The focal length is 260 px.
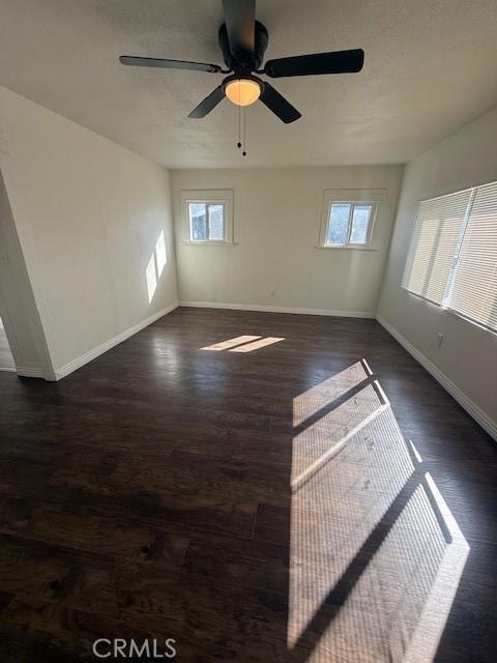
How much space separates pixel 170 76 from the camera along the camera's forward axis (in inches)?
71.8

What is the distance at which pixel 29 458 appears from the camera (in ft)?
5.68

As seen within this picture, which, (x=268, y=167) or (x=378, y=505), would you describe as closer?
(x=378, y=505)

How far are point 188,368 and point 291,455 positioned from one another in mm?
1546

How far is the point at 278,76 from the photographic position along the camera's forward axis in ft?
4.50

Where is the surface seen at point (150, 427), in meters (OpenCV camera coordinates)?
(-0.76, 0.75, 2.02)

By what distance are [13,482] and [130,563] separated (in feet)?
3.19

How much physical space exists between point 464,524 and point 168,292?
477 centimetres

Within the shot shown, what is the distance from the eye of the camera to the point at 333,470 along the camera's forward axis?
1.69 m

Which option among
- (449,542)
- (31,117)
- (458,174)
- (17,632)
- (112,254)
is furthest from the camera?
(112,254)

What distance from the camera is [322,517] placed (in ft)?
4.60

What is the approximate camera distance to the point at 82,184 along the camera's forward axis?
2.79 metres

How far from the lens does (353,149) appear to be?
3301 mm

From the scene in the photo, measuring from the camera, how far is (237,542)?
1.28 m

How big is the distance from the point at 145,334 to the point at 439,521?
12.3 feet

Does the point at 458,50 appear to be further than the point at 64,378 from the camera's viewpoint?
No

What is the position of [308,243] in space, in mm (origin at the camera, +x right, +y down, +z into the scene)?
(1055, -1550, 4590)

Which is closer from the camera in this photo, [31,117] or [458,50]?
[458,50]

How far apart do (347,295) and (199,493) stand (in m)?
4.17

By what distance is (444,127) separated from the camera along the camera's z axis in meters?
2.59

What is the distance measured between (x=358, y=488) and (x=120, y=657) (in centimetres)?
132

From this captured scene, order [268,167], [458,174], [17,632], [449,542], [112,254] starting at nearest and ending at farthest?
1. [17,632]
2. [449,542]
3. [458,174]
4. [112,254]
5. [268,167]

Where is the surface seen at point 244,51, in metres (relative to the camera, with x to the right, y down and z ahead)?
(-0.02, -1.43, 1.33)
